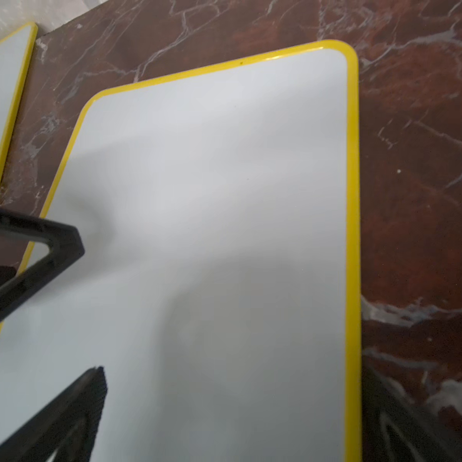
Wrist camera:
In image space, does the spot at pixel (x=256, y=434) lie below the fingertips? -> Yes.
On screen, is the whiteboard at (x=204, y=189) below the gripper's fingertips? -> No.
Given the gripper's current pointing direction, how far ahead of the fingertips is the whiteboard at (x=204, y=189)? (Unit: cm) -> Estimated 8.4 centimetres.
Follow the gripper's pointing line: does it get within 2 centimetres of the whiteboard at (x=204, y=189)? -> no
